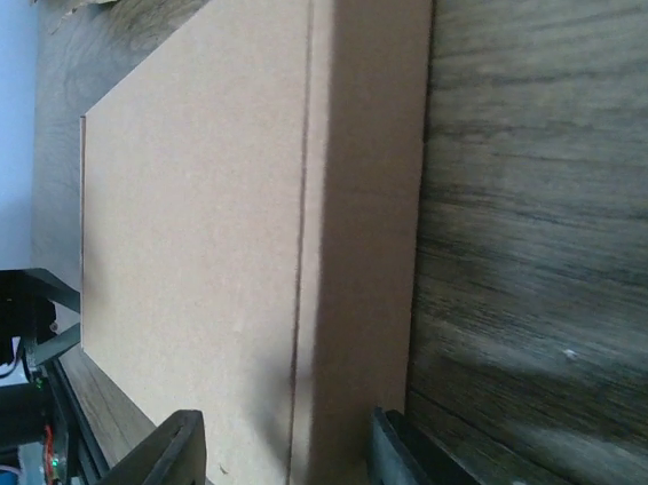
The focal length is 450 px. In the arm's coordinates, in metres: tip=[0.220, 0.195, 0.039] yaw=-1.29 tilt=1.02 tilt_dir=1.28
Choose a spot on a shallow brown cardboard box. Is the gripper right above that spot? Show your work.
Shallow brown cardboard box: pixel (252, 165)
Spot straight below the gripper: (286, 435)
Gap right in the picture ~ -0.006 m
Gap up in the picture ~ 0.059 m
Picture right, in the arm's axes = (cos(yaw), sin(yaw)) = (cos(-1.29), sin(-1.29)) = (0.277, -0.961)
Picture up, in the arm's axes = (-sin(yaw), cos(yaw)) = (0.961, 0.277)
Move = gap right * picture right + gap up * picture up = -0.006 * (0.277, -0.961) + 0.059 * (0.961, 0.277) = (0.055, 0.022) m
Goal = tip + move = (0.220, 0.195) + (0.055, 0.022) = (0.275, 0.217) m
Distance to move = sqrt(0.055**2 + 0.022**2) = 0.059 m
Lined up (within 0.02 m)? 0.059 >= 0.02, so no
